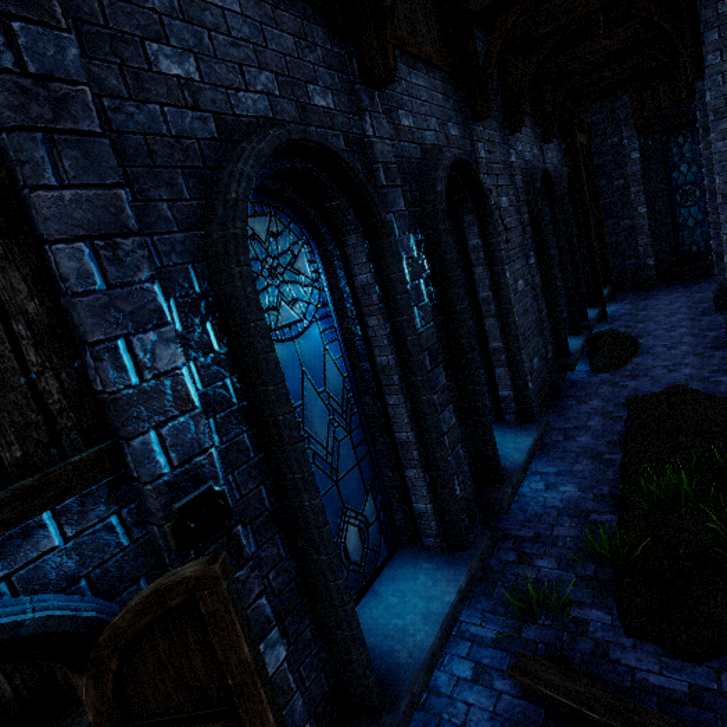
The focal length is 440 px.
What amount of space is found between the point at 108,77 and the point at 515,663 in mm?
4927

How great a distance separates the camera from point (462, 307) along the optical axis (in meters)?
5.09

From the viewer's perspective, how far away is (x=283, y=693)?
2854 mm

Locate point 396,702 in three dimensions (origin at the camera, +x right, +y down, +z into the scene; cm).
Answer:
(24, 244, 334)

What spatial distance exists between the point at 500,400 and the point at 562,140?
9.65m

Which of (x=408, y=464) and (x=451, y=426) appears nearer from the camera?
(x=408, y=464)

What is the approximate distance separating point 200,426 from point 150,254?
979mm

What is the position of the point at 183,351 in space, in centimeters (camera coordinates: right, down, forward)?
(-101, -7, 253)

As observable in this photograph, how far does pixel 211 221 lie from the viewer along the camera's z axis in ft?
8.70

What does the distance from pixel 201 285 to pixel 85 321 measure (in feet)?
2.32

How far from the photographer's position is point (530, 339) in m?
8.14

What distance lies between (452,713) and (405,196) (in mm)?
4806

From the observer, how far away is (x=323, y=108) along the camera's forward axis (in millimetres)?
3723

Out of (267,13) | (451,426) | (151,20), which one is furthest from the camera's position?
(451,426)

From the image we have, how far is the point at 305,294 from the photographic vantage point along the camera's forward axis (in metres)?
3.96

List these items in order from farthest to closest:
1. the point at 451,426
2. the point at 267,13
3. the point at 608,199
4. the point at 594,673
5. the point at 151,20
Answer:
1. the point at 608,199
2. the point at 451,426
3. the point at 594,673
4. the point at 267,13
5. the point at 151,20

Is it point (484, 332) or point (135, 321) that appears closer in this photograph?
point (135, 321)

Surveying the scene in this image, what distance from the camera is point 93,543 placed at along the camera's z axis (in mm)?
2205

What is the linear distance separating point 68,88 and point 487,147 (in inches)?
259

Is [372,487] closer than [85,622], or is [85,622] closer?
[85,622]

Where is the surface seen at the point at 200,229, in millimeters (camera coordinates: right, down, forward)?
(-983, -816, 2670)

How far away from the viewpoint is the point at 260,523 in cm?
288

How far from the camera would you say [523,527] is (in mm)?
5668
